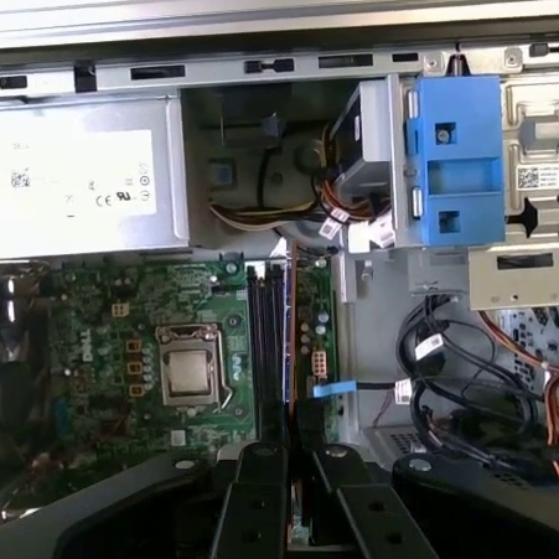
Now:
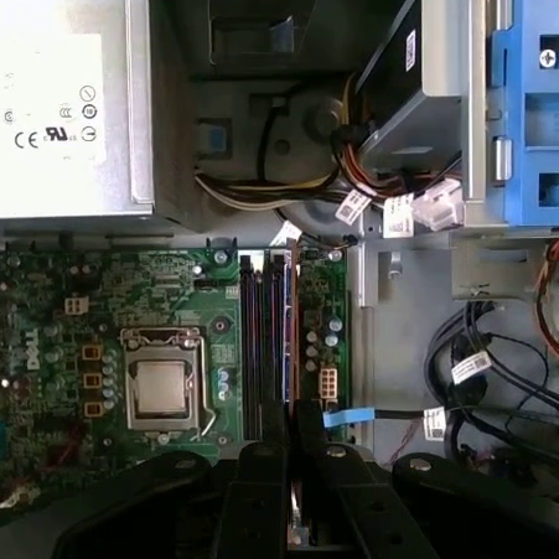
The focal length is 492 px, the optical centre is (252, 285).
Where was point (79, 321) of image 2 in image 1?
[123, 322]
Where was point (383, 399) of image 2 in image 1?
[364, 374]
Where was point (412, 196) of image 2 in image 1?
[367, 222]
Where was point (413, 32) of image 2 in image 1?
[357, 117]
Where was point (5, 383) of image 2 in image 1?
[67, 372]
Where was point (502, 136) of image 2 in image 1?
[417, 187]
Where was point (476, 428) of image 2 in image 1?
[436, 394]
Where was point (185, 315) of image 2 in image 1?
[205, 314]
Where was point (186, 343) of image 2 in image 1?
[207, 336]
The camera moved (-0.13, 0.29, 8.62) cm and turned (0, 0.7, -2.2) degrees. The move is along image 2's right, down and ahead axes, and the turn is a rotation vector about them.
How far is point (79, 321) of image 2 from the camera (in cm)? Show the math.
In image 1: (123, 322)
Lens distortion: small
Corrected for the turn = (123, 322) rotated by (0, -0.7, 2.2) degrees = (115, 317)
Parallax in x = 115 - 79 = 36 px
Pixels from centre = 115 - 252 = -137 px
Depth = (focal length × move right - pixels from centre × move ahead) / parallax = (492 × (-0.13) - (-137) × 8.62) / 36 = (-63.96 - (-1180.94)) / 36 = 1116.98 / 36 = 31.0 cm
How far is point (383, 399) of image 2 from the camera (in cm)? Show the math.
In image 1: (364, 374)
Lens distortion: small
Corrected for the turn = (364, 374) rotated by (0, -0.7, 2.2) degrees = (354, 378)
Parallax in x = 354 - 383 = -29 px
Pixels from centre = 354 - 252 = 102 px
Depth = (focal length × move right - pixels from centre × move ahead) / parallax = (492 × (-0.13) - 102 × 8.62) / (-29) = (-63.96 - 879.24) / (-29) = -943.2 / (-29) = 32.5 cm
